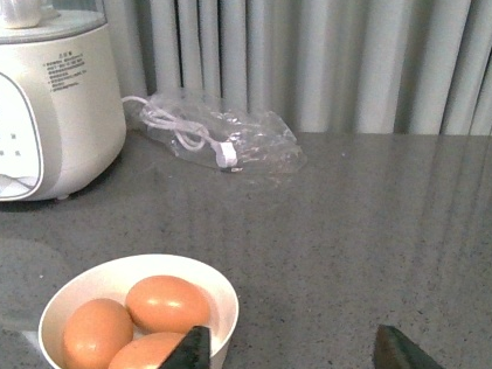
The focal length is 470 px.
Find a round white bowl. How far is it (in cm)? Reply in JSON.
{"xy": [109, 280], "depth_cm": 32.1}
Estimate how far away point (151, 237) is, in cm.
44.4
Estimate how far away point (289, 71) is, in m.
0.68
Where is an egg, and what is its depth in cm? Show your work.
Location: (164, 304)
Edge pixels: (125, 303), (208, 305)
Apparent size = √((208 − 125)² + (305 − 303)²) = 83 px
Physical size ≈ 5.5 cm
Distance from the camera = focal length × physical size ÷ apparent size = 470 × 5.5 ÷ 83 = 31.1 cm
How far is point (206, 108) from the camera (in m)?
0.62
